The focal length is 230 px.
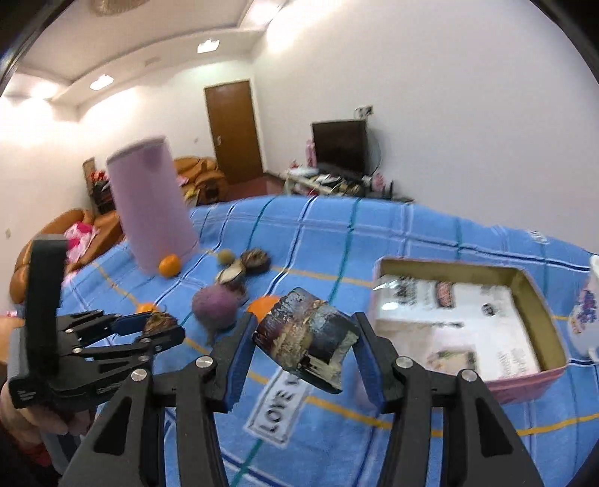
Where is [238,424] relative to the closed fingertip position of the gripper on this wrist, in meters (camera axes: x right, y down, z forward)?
(-0.052, 0.097, 0.016)

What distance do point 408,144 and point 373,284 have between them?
147.3cm

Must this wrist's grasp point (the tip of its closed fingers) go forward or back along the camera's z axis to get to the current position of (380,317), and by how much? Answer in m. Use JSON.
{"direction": "forward", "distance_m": 0.099}

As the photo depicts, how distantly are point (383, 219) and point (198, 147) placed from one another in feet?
14.358

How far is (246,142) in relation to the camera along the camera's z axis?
3937mm

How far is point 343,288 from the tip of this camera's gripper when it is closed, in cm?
15.4

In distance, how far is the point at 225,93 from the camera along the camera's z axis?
3.323m

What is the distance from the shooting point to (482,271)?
210mm

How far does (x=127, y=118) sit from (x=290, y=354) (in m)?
4.793

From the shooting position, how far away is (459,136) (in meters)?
0.917

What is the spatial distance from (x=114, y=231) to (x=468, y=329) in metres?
3.228

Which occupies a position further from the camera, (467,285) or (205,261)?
(205,261)

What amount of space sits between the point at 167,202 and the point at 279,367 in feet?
1.025

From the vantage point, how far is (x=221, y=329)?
23.0 centimetres

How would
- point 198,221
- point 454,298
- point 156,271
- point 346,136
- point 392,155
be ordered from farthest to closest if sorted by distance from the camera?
point 346,136 → point 392,155 → point 198,221 → point 156,271 → point 454,298

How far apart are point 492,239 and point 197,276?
1.439 feet

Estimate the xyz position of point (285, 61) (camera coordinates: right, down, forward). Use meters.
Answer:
(-0.211, -2.569, 2.172)

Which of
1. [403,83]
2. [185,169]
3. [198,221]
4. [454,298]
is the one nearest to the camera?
[454,298]

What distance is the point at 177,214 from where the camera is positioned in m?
0.353

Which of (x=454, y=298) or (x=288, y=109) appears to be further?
(x=288, y=109)

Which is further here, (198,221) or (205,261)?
(198,221)

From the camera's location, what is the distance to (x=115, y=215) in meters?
2.516

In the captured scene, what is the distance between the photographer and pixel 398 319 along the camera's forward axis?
22.1cm

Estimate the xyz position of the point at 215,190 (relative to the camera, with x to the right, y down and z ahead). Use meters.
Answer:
(-1.294, -1.009, 3.167)

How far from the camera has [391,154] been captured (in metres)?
1.465

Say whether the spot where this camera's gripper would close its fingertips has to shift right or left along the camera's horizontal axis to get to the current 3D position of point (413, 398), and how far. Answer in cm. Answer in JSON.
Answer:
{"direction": "right", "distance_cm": 3.4}

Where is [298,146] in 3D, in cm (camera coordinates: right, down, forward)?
(-5.1, -147.2, 278.4)
